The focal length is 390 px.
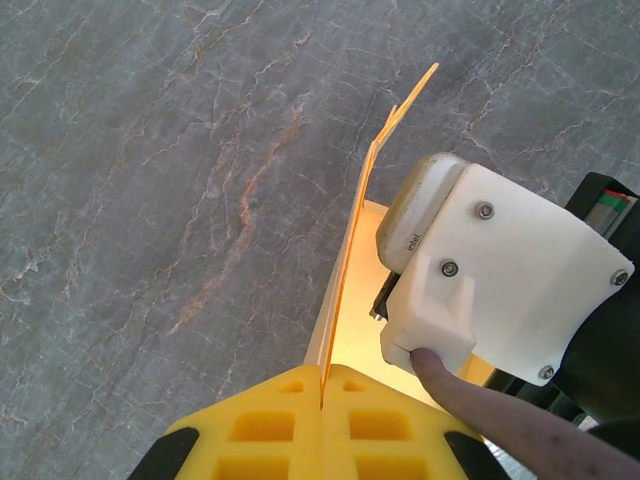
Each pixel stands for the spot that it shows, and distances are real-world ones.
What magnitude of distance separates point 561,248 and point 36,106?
1.134 ft

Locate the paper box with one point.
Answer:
(351, 260)

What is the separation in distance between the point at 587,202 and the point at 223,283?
212 millimetres

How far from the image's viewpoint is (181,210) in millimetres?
276

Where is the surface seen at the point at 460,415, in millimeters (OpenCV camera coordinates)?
(25, 30, 66)

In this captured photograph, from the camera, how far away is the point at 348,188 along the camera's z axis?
0.867 ft

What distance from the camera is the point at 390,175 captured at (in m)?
0.262

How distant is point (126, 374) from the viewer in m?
0.276

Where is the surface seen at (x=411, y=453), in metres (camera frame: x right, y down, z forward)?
(0.015, 0.032, 0.059)

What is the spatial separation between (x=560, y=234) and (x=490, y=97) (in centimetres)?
17.9

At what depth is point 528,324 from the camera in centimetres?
11.5

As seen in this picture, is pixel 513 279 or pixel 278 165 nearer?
pixel 513 279

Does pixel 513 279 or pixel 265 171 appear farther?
pixel 265 171

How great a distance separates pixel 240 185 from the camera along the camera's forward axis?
0.272m

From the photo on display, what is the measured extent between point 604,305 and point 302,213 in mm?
184

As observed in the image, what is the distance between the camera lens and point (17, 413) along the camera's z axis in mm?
283

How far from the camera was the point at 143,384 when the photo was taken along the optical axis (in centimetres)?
27.4

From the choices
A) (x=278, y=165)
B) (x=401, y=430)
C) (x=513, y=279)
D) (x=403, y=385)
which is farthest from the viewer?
(x=278, y=165)
